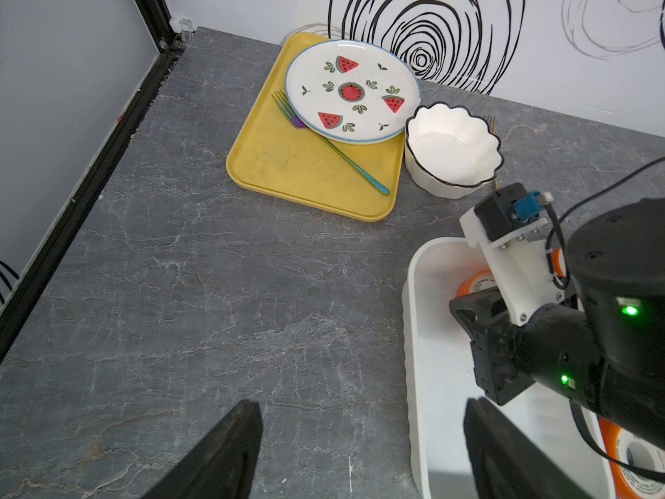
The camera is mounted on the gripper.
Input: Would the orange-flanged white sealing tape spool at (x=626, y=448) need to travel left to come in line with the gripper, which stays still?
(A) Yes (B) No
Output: A
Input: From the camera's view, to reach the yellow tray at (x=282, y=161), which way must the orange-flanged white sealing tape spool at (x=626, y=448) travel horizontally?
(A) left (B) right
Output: A
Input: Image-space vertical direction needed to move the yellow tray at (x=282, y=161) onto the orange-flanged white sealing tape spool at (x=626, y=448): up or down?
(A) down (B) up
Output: A
